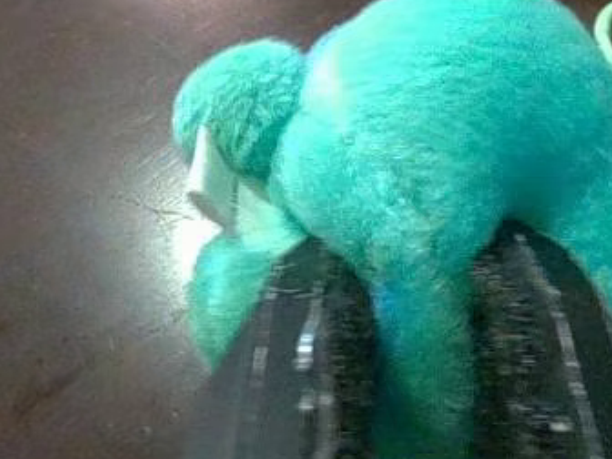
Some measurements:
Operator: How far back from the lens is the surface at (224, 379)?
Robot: around 8.3 centimeters
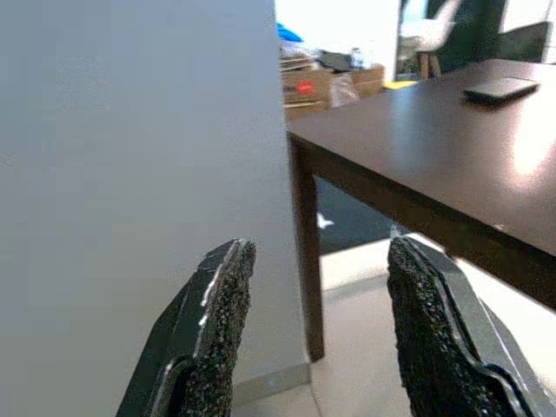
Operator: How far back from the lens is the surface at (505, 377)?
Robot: around 6.2 centimeters
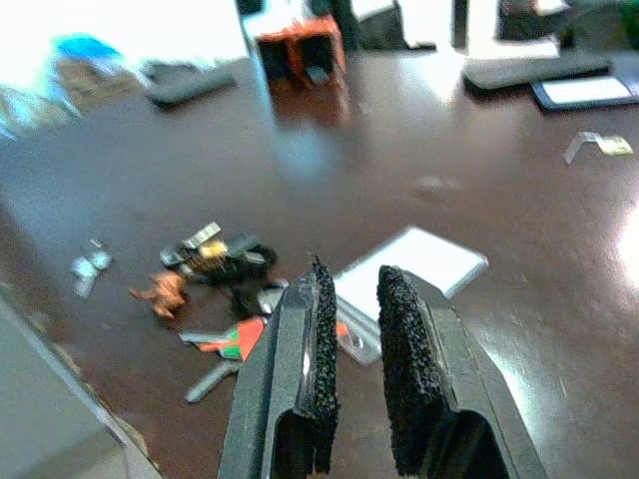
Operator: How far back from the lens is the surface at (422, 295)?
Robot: around 9.0 centimeters
